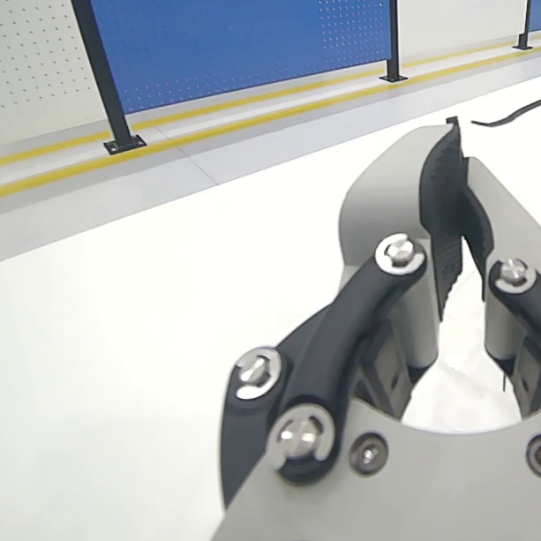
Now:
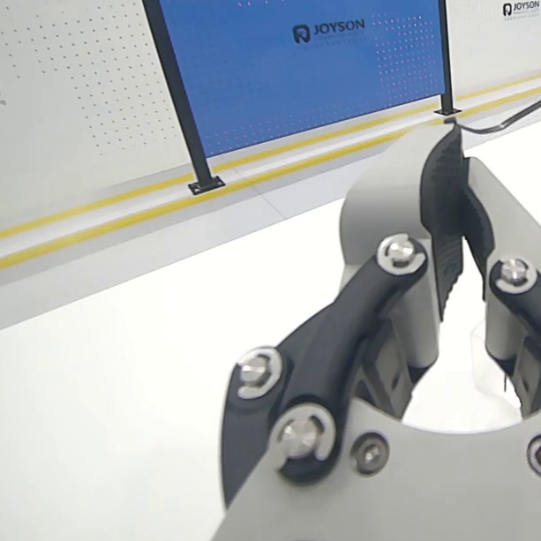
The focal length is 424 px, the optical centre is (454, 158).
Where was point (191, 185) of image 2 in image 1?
[108, 144]
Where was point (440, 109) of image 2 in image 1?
[386, 76]
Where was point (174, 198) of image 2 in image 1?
[88, 157]
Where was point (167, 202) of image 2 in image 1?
[80, 161]
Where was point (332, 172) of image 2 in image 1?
[267, 136]
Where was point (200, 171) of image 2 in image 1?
[118, 129]
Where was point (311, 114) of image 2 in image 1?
[248, 74]
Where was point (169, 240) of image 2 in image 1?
[83, 206]
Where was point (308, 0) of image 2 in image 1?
out of view
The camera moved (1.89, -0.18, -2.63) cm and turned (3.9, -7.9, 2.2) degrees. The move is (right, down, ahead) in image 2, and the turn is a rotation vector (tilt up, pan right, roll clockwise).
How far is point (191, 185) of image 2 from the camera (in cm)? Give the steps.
Same point in image 1: (108, 144)
Lens distortion: too large to triangulate
Estimated depth ≈ 191.7 cm
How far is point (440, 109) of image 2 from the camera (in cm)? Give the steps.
Same point in image 1: (386, 76)
Lens distortion: small
Without the rotation = (386, 76) rotated by (-3.9, 7.9, -2.2) degrees = (443, 108)
Shift in x = 443 - 440 = 3 px, too small to triangulate
Estimated depth ≈ 277.2 cm
